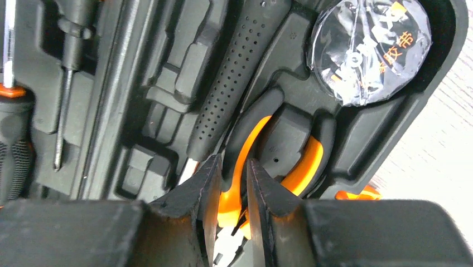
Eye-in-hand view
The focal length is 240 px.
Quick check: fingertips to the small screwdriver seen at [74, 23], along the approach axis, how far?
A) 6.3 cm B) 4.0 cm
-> B
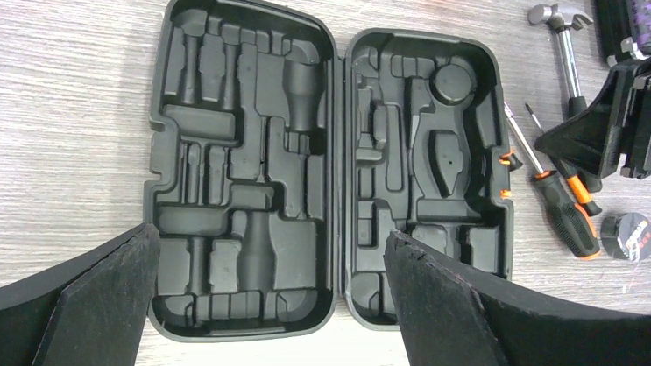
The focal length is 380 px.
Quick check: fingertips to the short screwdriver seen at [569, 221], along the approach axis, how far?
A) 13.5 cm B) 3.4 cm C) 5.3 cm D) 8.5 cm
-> A
